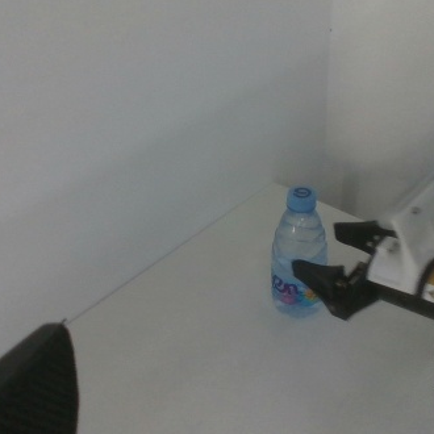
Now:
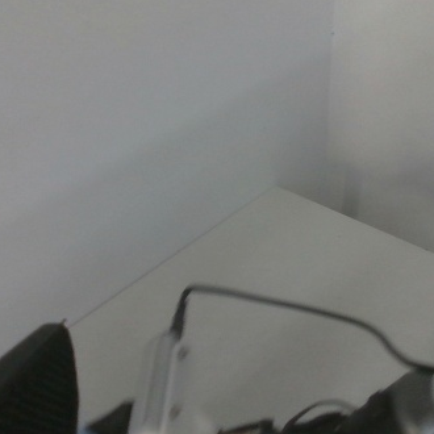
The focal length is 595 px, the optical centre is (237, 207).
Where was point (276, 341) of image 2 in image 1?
[275, 338]
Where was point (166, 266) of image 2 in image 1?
[164, 263]
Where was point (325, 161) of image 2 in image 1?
[323, 157]
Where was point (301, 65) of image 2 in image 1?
[299, 61]
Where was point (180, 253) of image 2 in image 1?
[178, 250]
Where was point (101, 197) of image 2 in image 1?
[99, 195]
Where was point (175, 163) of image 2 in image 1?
[173, 160]
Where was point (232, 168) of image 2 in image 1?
[230, 165]
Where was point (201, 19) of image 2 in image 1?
[199, 15]
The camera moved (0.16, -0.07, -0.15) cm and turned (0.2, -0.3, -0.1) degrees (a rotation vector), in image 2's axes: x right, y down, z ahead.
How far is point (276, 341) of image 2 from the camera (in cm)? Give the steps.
Same point in image 1: (275, 338)
Lens distortion: small
With the camera's turn undone = (275, 338) rotated by (-0.2, 0.3, 0.1) degrees = (278, 340)
Parallax in x = 278 - 276 = 2 px, too small to triangulate
Depth ≈ 71.0 cm
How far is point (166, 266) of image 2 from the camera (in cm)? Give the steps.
Same point in image 1: (164, 263)
Lens distortion: small
With the camera's turn undone = (164, 263) rotated by (-0.2, 0.3, 0.1) degrees = (167, 265)
Parallax in x = 167 - 166 = 1 px, too small to triangulate
Depth ≈ 84.7 cm
